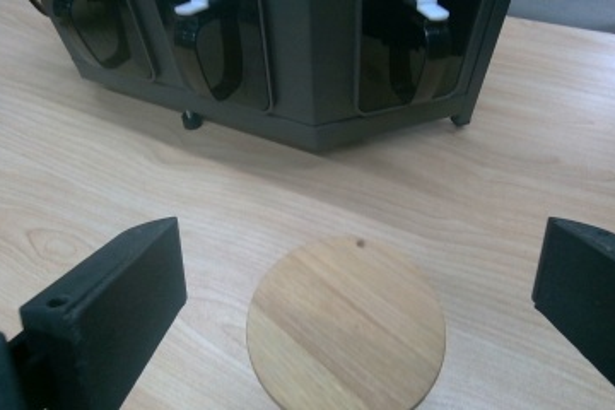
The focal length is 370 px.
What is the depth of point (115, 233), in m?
0.252
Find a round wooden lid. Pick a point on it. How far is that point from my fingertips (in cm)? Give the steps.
Where the fingertips would meet: at (355, 226), depth ≈ 11.2 cm
Round wooden lid: at (347, 328), depth ≈ 12.1 cm
Forward = object depth − fingertip depth = 12.1 − 11.2 = 0.9 cm
Right of the fingertips ≈ -0.2 cm
Down from the fingertips ≈ 3.4 cm
Straight-line distance = √(forward² + right² + down²) = √(0.9² + (-0.2)² + 3.4²) = 3.5 cm
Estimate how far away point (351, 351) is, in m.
0.116
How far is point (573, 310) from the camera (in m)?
0.081
